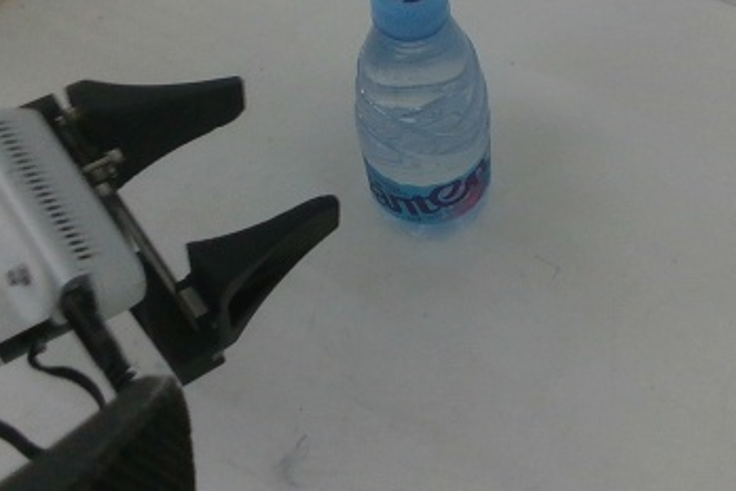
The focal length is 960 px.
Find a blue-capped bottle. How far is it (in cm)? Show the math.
Position in the image: (424, 100)
Edges: (356, 92), (487, 92)
Size in pixels = 487 - 356 = 131 px
Actual size ~ 5.9 cm
Depth = focal length * actual size / size in pixels = 960 * 5.9 / 131 = 43.2 cm
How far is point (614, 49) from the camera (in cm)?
58.8
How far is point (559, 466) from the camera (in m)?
0.453
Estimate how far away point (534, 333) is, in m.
0.491
